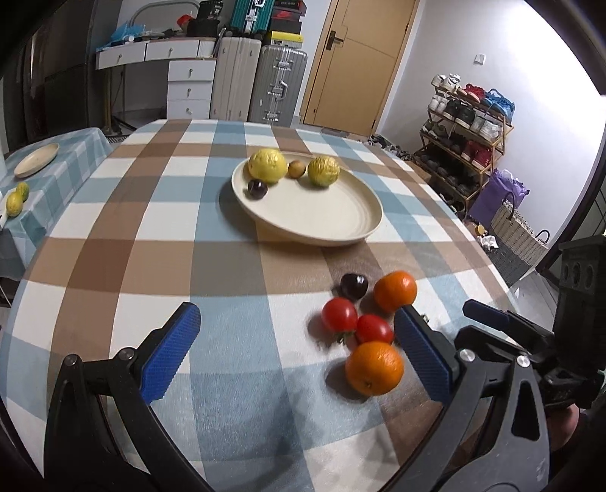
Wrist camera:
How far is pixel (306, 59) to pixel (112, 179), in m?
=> That's roughly 1.715 meters.
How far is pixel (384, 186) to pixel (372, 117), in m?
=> That's roughly 2.537 meters.
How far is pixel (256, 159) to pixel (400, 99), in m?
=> That's roughly 2.706 meters.
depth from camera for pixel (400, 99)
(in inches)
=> Approximately 85.2 inches.
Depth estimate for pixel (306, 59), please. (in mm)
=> About 1386 millimeters.
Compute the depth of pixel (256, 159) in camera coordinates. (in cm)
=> Roughly 29.2 centimeters from the viewpoint.
